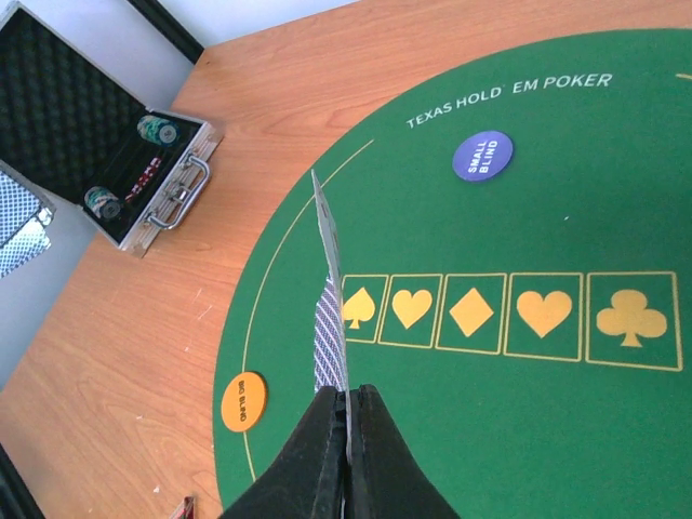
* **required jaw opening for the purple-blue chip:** 1.9 in
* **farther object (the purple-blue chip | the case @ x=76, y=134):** the case
